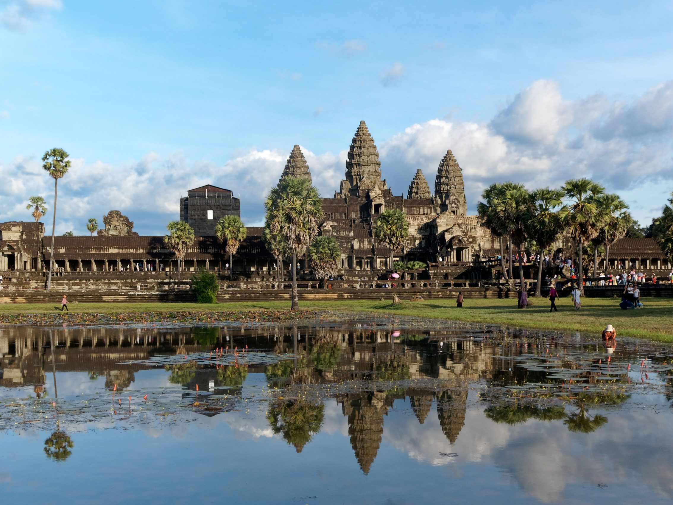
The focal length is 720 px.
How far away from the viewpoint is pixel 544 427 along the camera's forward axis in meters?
10.1

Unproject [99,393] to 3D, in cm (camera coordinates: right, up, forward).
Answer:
(-447, -265, 1356)

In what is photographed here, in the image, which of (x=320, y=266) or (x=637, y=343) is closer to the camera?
(x=637, y=343)

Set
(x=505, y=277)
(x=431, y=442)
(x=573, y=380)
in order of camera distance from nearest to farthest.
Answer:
1. (x=431, y=442)
2. (x=573, y=380)
3. (x=505, y=277)

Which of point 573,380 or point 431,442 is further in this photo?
point 573,380

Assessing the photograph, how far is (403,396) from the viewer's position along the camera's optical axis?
1278 centimetres

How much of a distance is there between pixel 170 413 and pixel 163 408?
0.40 m

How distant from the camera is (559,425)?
400 inches

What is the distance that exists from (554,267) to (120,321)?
148 ft

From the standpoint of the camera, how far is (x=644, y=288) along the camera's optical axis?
5012 cm

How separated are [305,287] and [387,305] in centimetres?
1892

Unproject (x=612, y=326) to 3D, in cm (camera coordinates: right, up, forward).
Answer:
(923, -246, 2382)

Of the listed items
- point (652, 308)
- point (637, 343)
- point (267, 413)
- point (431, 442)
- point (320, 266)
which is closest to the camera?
point (431, 442)

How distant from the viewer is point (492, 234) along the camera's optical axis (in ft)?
200

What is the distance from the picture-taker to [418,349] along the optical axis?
20701 mm

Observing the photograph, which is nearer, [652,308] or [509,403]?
[509,403]

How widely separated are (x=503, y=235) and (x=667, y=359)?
4291cm

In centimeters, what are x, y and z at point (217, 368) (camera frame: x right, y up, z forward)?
(-277, -271, 1670)

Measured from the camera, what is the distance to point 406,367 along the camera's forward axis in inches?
654

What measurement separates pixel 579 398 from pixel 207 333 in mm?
17695

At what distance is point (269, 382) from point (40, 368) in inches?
255

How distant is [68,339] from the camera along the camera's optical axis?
25.1 m

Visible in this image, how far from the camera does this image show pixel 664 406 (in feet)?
37.0
